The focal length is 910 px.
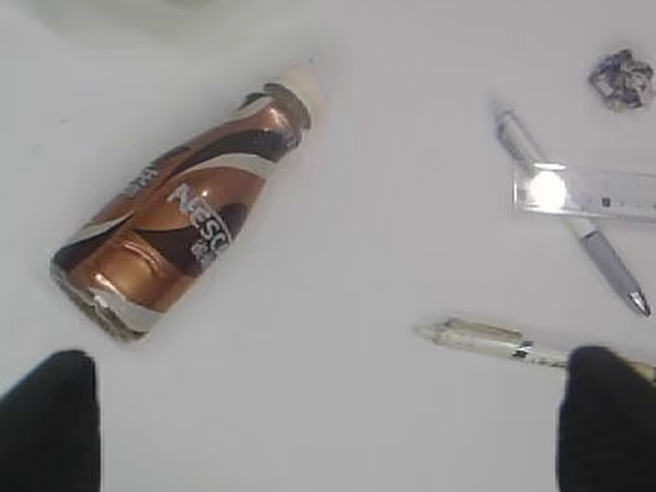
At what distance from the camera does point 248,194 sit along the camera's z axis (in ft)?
1.48

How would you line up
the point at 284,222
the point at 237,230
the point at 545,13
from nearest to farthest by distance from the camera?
the point at 237,230
the point at 284,222
the point at 545,13

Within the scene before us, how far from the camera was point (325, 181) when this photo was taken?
19.89 inches

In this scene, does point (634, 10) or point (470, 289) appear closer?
point (470, 289)

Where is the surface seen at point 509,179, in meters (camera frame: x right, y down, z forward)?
(0.104, -0.038, 0.527)

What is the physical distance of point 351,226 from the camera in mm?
503

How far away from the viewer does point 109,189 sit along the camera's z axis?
1.578 ft

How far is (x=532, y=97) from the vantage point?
1.774 ft

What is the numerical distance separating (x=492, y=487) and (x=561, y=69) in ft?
0.80

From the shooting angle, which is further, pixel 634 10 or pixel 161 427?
pixel 634 10

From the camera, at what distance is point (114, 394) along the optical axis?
46.2cm

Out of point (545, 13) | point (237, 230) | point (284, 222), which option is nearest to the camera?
point (237, 230)

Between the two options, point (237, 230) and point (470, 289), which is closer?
point (237, 230)

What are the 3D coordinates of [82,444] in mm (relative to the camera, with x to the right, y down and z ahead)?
(-29, 24, 112)

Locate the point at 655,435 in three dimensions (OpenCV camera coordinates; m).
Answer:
(0.033, 0.019, 0.096)

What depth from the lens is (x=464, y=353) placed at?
50.2cm

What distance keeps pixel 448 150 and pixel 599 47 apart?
0.400 feet

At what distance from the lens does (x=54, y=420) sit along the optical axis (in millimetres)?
102

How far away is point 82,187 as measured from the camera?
1.569ft

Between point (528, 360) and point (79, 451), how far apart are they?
0.42m

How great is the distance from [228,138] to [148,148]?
61 millimetres

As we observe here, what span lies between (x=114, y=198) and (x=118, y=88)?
0.268 feet

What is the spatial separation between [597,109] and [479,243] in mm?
115
